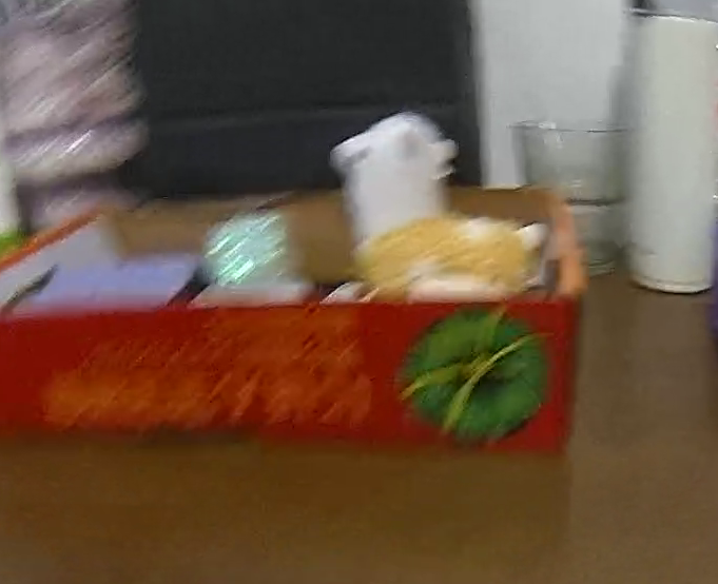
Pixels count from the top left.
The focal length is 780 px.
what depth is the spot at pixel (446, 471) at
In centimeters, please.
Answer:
30.4 centimeters
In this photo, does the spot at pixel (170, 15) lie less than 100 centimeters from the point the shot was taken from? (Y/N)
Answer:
Y
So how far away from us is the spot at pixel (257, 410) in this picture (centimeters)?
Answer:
32.9 centimeters
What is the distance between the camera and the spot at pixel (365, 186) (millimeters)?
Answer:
460 millimeters
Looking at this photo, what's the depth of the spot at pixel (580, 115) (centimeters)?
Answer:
61.4 centimeters
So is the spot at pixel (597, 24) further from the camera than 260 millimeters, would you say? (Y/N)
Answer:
Y
